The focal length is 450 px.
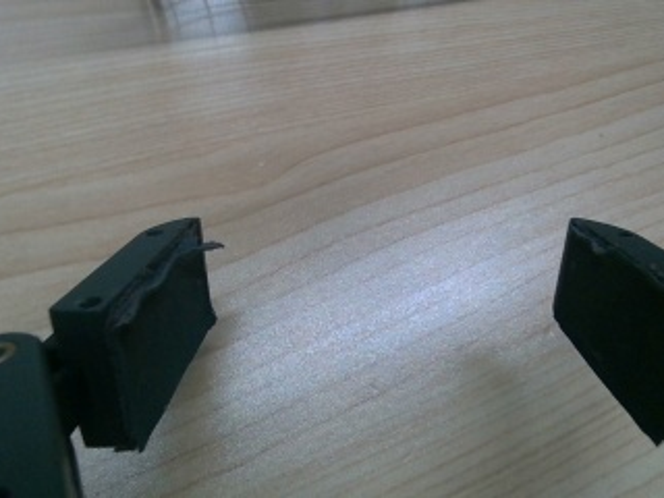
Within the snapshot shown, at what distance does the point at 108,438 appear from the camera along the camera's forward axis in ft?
0.228

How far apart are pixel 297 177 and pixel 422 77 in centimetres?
6.7

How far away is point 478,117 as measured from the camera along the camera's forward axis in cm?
15.9

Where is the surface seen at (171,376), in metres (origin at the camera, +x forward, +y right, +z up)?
(0.082, -0.029, -0.023)

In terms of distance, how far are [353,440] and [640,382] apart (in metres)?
0.060

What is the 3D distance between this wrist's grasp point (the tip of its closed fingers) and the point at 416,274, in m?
0.017

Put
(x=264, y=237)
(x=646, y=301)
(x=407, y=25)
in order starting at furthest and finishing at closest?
(x=407, y=25) > (x=264, y=237) > (x=646, y=301)

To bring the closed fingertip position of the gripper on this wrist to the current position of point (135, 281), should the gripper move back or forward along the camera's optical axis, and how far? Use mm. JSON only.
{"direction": "back", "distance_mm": 38}

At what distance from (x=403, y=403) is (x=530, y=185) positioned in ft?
0.277

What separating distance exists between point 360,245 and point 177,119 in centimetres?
7.1

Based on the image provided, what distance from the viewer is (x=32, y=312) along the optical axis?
11.1 centimetres

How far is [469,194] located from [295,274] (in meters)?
0.062

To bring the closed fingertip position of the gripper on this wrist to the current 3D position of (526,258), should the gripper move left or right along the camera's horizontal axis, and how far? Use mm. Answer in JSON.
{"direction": "right", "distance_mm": 42}

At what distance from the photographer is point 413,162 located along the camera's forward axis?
0.145 meters

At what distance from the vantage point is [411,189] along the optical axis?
14.0 centimetres

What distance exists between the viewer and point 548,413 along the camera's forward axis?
4.31 inches

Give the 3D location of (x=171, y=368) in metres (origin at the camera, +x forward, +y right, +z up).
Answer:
(0.082, -0.029, -0.021)

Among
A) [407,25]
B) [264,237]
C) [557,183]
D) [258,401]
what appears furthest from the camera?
[407,25]

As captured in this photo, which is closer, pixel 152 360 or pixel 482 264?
pixel 152 360

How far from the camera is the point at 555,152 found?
154 mm

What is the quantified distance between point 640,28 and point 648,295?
0.191 m

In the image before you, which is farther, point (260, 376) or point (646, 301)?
point (260, 376)

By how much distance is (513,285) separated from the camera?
0.127 metres

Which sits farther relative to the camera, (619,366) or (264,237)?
(264,237)

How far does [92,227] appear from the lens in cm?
12.3

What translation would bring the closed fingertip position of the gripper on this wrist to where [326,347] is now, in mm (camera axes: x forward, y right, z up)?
(2, -17, -23)

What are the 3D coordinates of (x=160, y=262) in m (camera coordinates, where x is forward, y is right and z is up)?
(0.081, -0.030, -0.002)
